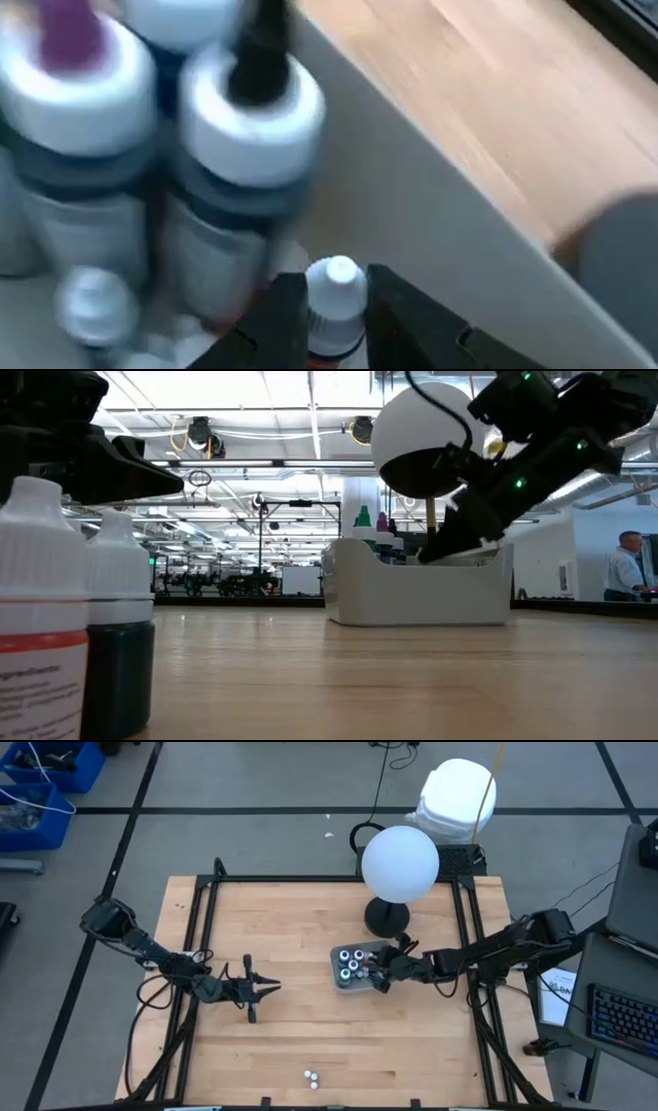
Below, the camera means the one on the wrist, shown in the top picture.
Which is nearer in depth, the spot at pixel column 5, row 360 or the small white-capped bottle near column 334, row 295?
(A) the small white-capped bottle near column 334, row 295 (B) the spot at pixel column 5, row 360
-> A
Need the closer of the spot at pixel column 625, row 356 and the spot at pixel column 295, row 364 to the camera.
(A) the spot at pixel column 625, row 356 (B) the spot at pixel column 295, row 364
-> B
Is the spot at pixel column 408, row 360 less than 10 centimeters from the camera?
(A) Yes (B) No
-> A
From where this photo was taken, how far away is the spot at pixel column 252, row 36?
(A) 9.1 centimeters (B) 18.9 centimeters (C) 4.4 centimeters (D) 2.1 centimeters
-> A
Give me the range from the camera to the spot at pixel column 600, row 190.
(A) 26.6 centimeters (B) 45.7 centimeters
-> A
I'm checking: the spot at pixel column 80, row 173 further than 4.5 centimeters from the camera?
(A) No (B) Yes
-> B
